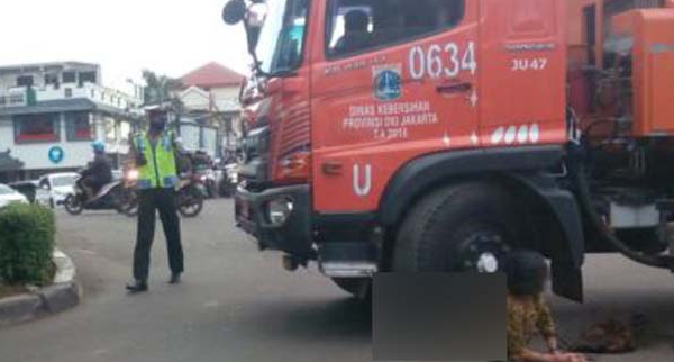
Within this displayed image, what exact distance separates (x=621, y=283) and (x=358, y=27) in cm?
366

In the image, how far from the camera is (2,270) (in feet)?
23.8

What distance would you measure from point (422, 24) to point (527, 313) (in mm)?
1940

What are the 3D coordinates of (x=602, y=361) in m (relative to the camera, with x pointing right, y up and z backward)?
(1.55, -1.05, -5.21)

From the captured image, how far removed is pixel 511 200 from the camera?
5854 mm

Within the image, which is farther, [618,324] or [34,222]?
[34,222]

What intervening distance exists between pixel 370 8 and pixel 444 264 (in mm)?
1712

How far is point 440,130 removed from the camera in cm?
567

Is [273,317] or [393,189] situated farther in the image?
[273,317]

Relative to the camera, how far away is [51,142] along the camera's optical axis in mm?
49676

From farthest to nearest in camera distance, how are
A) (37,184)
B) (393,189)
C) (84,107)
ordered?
(84,107)
(37,184)
(393,189)

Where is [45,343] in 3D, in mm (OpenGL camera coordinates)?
(-1974, -1099, -6072)

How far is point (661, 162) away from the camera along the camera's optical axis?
6.30m

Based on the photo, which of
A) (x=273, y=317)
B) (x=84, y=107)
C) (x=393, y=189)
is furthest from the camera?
(x=84, y=107)

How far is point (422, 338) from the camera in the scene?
520cm

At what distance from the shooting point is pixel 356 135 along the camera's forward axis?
5.69 m

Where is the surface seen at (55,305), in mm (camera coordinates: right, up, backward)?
(-2236, -986, -7122)

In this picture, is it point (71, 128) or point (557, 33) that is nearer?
point (557, 33)

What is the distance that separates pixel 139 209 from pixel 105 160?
979 centimetres

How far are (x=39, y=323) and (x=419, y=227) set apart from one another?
306cm

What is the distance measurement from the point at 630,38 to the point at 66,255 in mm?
6518

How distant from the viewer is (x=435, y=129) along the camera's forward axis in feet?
18.6

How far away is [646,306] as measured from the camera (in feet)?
22.4
